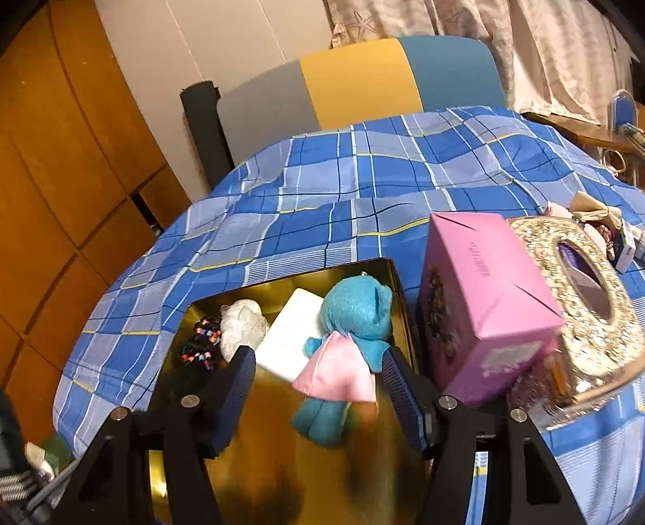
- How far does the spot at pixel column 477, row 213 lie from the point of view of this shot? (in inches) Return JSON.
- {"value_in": 6.3}
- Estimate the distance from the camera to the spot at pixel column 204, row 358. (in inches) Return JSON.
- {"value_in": 10.9}
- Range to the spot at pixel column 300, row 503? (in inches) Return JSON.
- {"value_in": 5.7}
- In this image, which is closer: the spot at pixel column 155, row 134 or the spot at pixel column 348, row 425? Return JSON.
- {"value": "spot at pixel column 348, row 425"}
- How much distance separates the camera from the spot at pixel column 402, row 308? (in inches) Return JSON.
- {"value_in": 8.4}
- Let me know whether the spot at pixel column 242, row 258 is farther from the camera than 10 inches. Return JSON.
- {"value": true}
